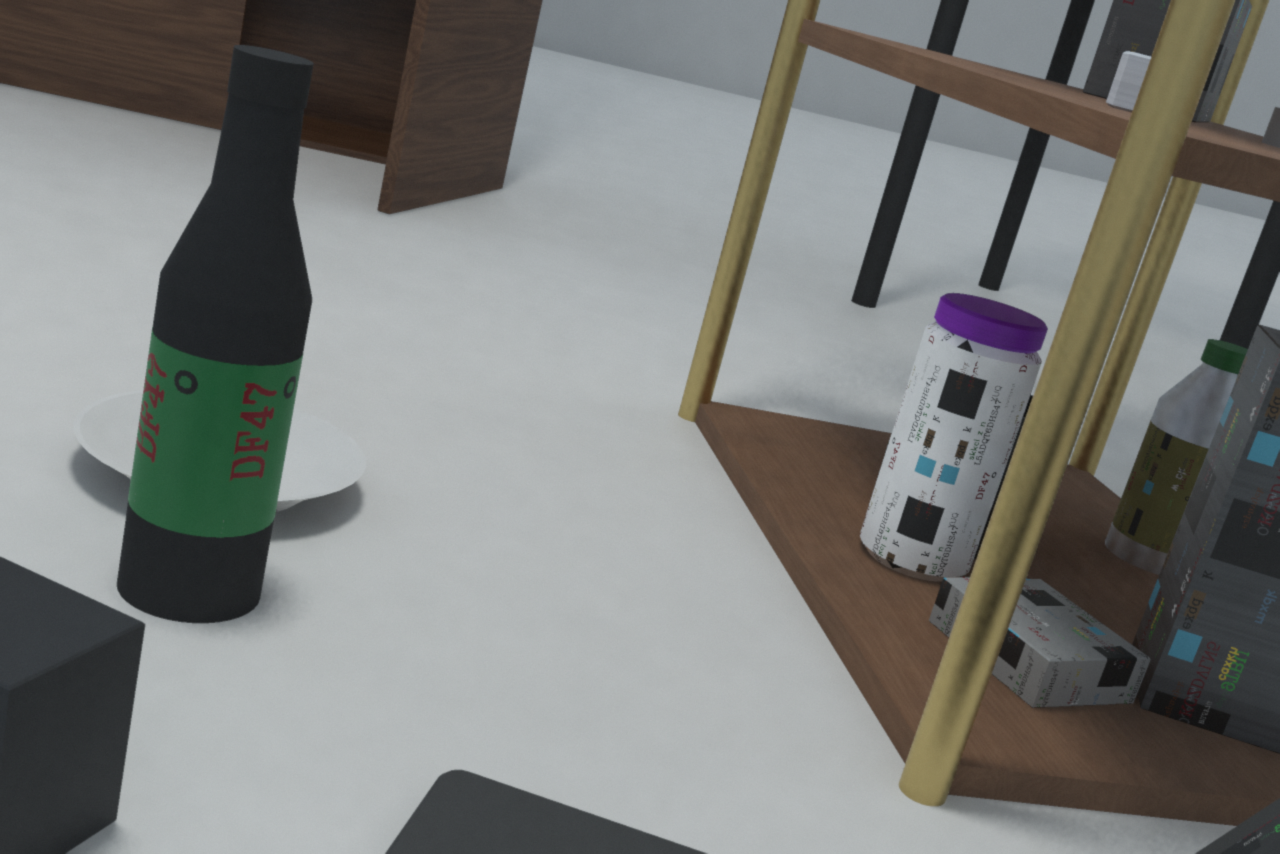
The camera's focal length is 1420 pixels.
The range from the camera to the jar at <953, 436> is 30in.
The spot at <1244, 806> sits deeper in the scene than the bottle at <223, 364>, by 3in.
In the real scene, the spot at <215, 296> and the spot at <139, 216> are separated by 27in, point to point.
